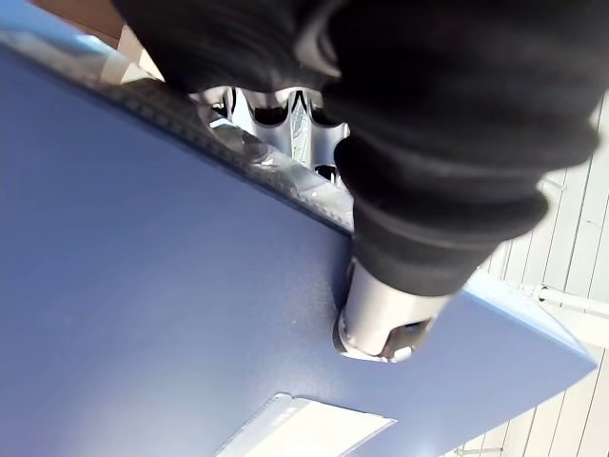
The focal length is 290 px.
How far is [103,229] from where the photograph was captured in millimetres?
94

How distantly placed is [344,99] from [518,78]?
0.029 meters

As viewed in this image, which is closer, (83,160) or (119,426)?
(83,160)

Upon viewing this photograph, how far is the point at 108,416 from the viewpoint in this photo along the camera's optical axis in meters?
0.140

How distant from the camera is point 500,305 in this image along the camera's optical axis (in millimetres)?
124

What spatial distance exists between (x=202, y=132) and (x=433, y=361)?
139 mm

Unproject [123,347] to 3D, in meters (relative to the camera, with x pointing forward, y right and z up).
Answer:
(0.119, -0.078, -0.046)

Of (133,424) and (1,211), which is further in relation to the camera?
(133,424)

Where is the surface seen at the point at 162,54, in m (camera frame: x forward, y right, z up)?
(0.069, -0.036, 0.043)

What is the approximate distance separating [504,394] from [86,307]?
0.198 m

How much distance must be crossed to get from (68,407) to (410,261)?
6.67 inches

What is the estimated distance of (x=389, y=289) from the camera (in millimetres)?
82

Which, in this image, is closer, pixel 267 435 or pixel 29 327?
pixel 29 327

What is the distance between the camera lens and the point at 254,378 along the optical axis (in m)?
0.135

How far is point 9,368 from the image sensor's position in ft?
0.387

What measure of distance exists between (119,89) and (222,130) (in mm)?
28

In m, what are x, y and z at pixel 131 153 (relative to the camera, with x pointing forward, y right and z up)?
(0.082, -0.051, 0.023)

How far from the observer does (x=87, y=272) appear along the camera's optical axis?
101 millimetres

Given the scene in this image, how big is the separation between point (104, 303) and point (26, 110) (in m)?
0.067

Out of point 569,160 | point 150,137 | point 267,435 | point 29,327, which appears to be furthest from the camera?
point 267,435

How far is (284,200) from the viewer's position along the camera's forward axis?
9.4 centimetres

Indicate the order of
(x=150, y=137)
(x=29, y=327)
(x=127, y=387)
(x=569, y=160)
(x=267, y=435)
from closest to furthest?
(x=569, y=160)
(x=150, y=137)
(x=29, y=327)
(x=127, y=387)
(x=267, y=435)

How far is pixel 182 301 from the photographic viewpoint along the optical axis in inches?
4.42
